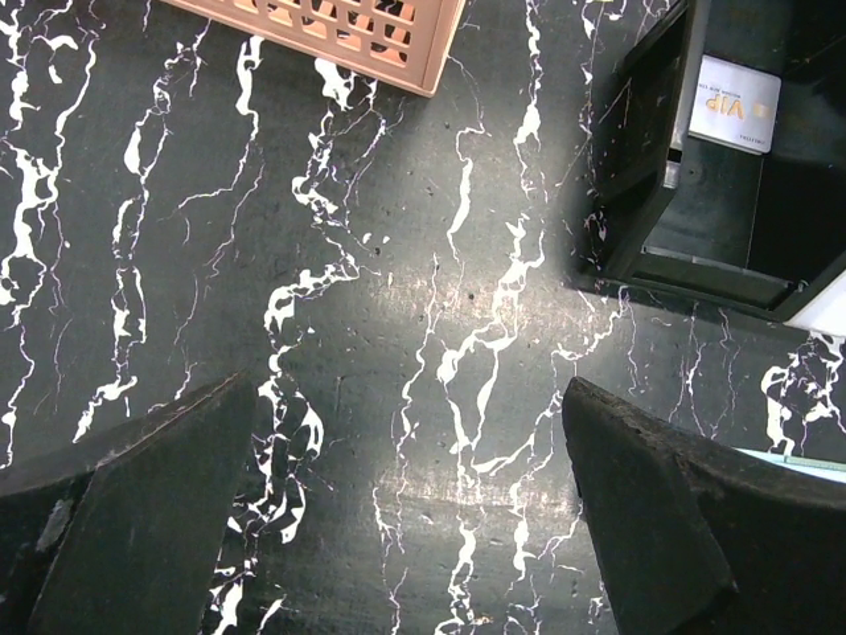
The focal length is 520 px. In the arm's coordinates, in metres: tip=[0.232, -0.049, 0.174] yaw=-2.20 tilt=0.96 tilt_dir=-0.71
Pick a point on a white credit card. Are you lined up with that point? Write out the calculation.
White credit card: at (735, 105)
Where the gripper would land if it went straight down: (379, 375)
Gap right in the image ≈ 0.233 m
Gap up in the image ≈ 0.178 m
Image right, in the arm's axes = (cos(yaw), sin(yaw)) = (cos(-2.20), sin(-2.20)) = (-0.589, -0.808)
Image up, in the arm's axes = (-sin(yaw), cos(yaw)) = (0.808, -0.589)
Move = gap right · image right + gap up · image up = 0.233 · (-0.589, -0.808) + 0.178 · (0.808, -0.589) = (0.007, -0.293) m
Target = tip + move = (0.232, -0.049) + (0.007, -0.293) = (0.239, -0.342) m
Distance to move = √(0.007² + (-0.293)²) = 0.293 m
Lined up (within 0.02 m)? 0.293 ≥ 0.02, so no
